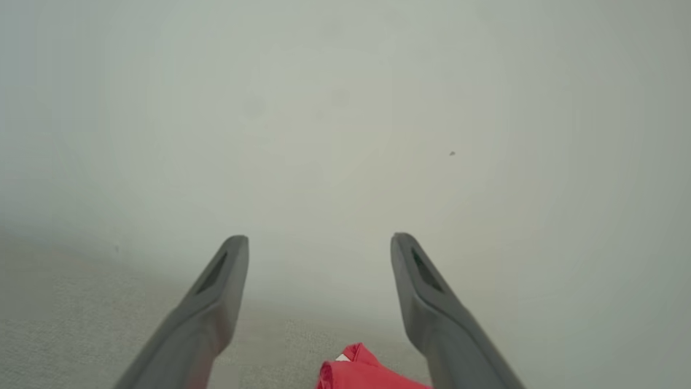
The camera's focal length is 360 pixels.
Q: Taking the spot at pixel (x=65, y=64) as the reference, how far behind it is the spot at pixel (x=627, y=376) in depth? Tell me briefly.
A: The spot at pixel (x=627, y=376) sits 4.9 inches further back.
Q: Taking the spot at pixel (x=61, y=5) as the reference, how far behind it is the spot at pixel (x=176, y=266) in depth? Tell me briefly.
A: The spot at pixel (x=176, y=266) sits 3.8 inches further back.
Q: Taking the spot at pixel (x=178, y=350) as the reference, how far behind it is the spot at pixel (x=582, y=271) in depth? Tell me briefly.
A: The spot at pixel (x=582, y=271) sits 17.2 inches further back.
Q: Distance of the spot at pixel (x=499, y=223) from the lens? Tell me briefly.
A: I'd estimate 19.2 inches.
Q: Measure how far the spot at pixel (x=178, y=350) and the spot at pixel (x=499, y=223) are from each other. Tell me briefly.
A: Somewhere around 19.0 inches.
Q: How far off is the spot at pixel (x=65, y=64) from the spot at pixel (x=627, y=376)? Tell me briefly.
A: About 36.9 inches, straight-line.
